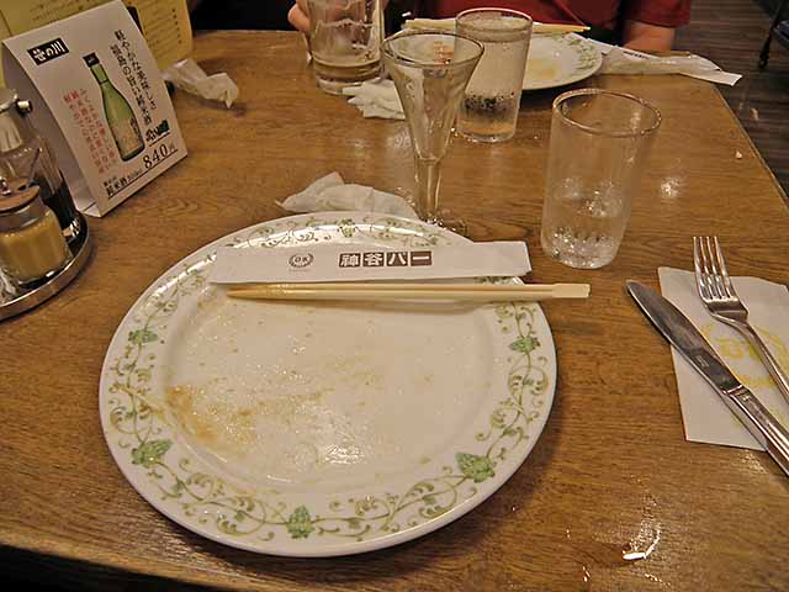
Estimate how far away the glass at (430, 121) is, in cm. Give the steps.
Edge pixels: (444, 33), (425, 221)
True size ≈ 13.6 cm
Size in the image = √((444 - 425)² + (221 - 33)²) = 189 px
Focal length ≈ 590 px
Depth = focal length × true size / size in the image = 590 × 13.6 / 189 = 42.5 cm
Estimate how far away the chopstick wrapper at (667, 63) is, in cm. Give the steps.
Edge pixels: (602, 57), (741, 77)
True size ≈ 16.4 cm
Size in the image = √((741 - 602)² + (77 - 57)²) = 140 px
Depth = focal length × true size / size in the image = 590 × 16.4 / 140 = 69.1 cm
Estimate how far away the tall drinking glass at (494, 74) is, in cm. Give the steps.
Edge pixels: (494, 7), (494, 142)
True size ≈ 12.5 cm
Size in the image = 142 - 7 = 135 px
Depth = focal length × true size / size in the image = 590 × 12.5 / 135 = 54.6 cm
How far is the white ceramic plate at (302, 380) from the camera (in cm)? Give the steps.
Edge pixels: (99, 377), (557, 377)
True size ≈ 26.6 cm
Size in the image = 557 - 99 = 458 px
Depth = focal length × true size / size in the image = 590 × 26.6 / 458 = 34.3 cm
